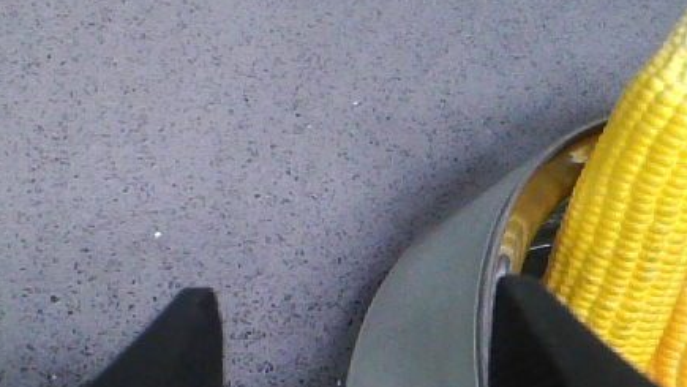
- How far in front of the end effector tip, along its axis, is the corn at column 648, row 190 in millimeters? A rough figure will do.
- About 139 mm along the axis.
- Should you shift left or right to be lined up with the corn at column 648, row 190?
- Pretty sure it's right.
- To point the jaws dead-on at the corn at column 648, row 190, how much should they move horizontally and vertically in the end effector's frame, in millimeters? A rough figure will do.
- It's 102 mm right and 45 mm down in the gripper's frame.
